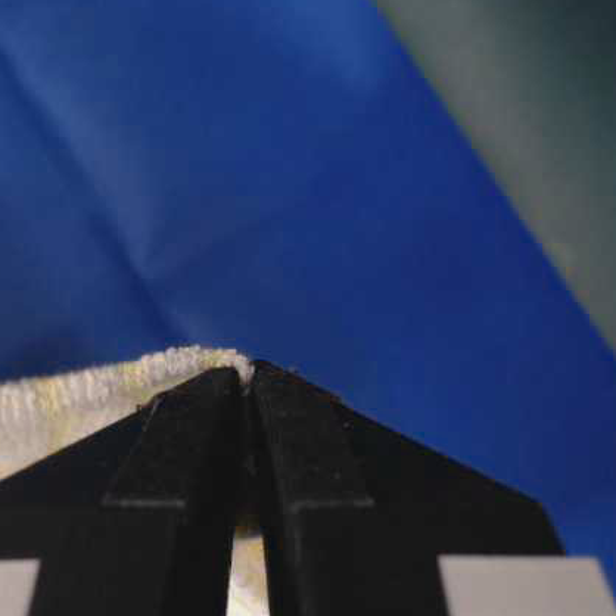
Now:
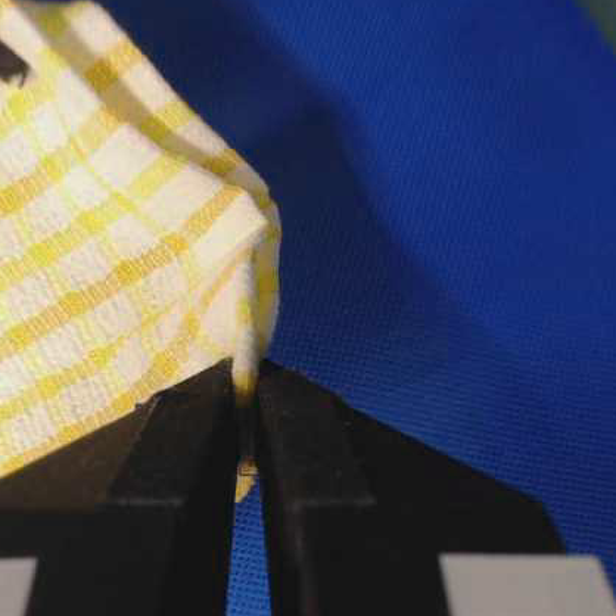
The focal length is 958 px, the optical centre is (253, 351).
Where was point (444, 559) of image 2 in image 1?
on the gripper
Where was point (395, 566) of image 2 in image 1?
on the gripper
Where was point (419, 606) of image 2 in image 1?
on the gripper
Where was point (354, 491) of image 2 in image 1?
on the gripper
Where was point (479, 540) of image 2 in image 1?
on the gripper
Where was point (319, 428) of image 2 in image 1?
on the gripper
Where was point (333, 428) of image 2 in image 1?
on the gripper
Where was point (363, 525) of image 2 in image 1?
on the gripper
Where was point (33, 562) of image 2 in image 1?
on the gripper
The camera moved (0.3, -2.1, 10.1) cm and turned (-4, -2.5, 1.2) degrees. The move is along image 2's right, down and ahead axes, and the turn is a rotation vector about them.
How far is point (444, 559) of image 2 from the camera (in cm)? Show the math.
Same point in image 1: it moves with the camera, so can't triangulate
Estimated depth ≈ 7.9 cm
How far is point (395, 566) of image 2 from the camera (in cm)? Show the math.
Same point in image 1: it moves with the camera, so can't triangulate
Estimated depth ≈ 7.9 cm
